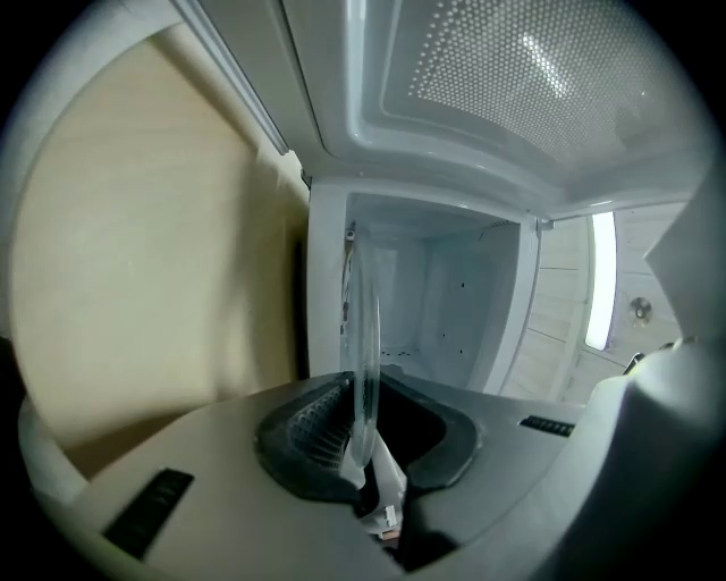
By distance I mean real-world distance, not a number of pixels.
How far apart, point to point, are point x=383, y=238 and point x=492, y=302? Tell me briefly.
About 27.6cm.
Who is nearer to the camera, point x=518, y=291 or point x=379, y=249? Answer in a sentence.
It's point x=518, y=291.
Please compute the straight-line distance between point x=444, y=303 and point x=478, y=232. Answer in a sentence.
I get 17.8cm.
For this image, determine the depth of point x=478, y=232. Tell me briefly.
Maybe 22.9cm.
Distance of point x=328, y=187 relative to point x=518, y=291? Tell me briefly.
roughly 23.4cm
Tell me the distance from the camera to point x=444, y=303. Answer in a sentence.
It's about 36.0cm away.
